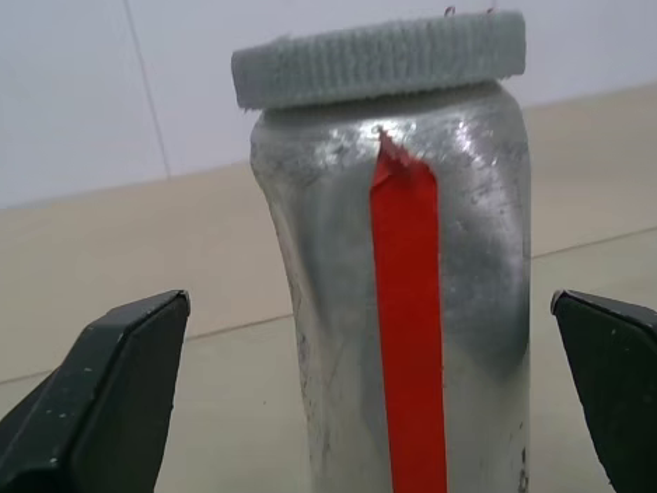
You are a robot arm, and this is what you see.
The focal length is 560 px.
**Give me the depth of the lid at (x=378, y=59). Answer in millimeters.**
78 millimeters

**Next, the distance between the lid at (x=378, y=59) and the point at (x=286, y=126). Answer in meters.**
0.018 meters

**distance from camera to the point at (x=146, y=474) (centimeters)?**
7.4 centimeters

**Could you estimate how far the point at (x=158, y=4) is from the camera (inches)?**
23.1 inches

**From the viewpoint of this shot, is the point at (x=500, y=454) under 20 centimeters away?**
yes

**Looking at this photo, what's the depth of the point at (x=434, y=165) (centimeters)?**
8.0 centimeters

